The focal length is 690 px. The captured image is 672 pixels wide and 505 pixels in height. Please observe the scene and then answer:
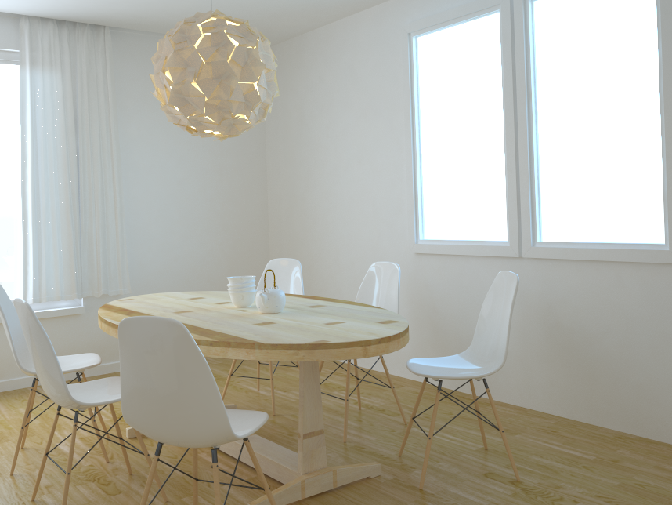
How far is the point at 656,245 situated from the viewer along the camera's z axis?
346 cm

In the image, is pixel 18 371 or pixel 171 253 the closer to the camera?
pixel 18 371

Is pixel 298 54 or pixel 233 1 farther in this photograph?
pixel 298 54

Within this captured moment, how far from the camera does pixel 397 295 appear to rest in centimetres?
395

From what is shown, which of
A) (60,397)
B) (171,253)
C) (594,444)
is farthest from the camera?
(171,253)

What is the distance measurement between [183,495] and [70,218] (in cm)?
276

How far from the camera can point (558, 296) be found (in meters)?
3.97

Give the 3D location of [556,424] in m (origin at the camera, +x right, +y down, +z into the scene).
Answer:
(1.21, 0.94, 3.88)

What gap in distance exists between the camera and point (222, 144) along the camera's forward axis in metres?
6.02

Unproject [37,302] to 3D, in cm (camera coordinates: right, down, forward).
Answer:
(-216, 36, 503)

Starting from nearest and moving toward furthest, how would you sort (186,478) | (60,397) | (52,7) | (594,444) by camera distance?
(60,397)
(186,478)
(594,444)
(52,7)

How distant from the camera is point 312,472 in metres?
3.04

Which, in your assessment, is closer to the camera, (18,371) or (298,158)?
(18,371)

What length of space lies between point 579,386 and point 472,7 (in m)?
2.33

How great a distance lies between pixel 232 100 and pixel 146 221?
8.75 feet

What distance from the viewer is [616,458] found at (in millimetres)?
3358

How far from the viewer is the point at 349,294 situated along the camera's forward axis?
5.46 meters

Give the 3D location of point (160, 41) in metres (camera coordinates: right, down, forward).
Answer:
(-0.84, -1.01, 3.26)

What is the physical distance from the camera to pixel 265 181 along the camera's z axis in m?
6.30

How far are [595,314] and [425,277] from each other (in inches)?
50.4

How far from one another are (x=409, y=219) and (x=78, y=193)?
8.23 feet

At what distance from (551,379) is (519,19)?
6.83ft

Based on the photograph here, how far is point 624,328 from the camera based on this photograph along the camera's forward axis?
3.66 meters
